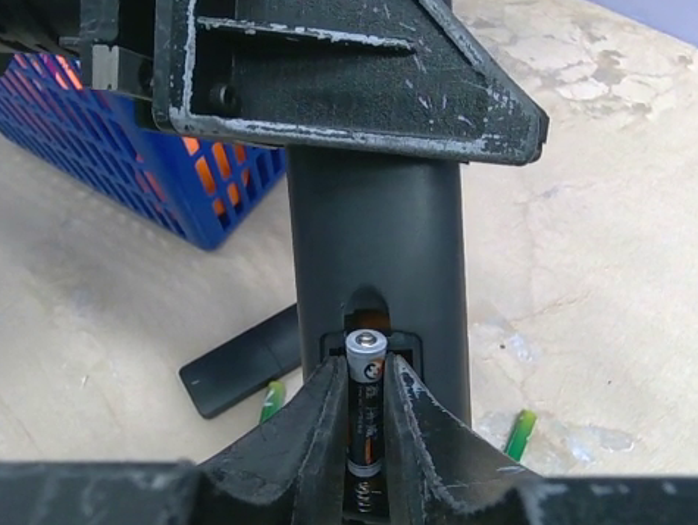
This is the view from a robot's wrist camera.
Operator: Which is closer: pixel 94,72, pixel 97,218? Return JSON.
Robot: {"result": "pixel 94,72"}
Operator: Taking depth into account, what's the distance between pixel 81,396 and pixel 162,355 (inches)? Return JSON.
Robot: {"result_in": 2.2}
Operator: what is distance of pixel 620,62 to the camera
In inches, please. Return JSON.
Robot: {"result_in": 20.3}
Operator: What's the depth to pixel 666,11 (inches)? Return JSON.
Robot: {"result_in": 20.7}
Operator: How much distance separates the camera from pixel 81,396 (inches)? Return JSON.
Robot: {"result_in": 14.5}
